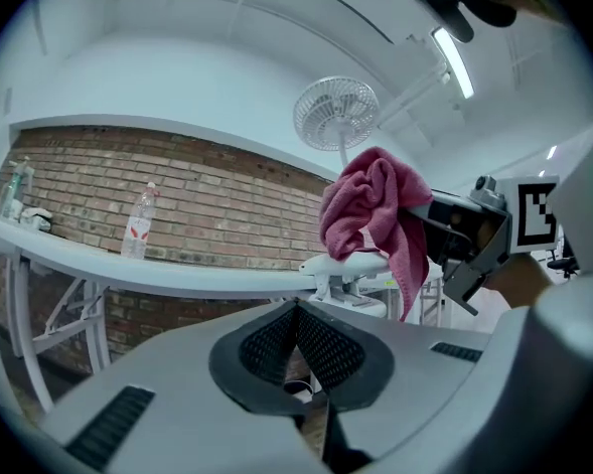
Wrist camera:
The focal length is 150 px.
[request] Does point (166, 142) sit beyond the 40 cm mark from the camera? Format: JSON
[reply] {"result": true}
